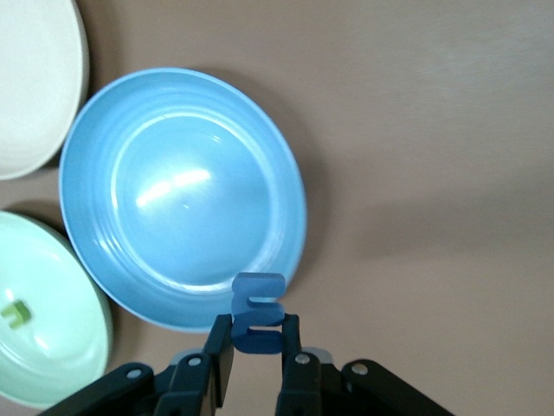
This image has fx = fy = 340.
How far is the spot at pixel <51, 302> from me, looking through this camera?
333 mm
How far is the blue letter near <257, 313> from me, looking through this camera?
143 mm
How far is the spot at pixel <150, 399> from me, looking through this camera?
105 mm
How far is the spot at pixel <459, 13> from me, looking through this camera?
204 mm
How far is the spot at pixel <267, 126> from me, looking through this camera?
228 mm
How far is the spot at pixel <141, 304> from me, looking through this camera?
281 mm
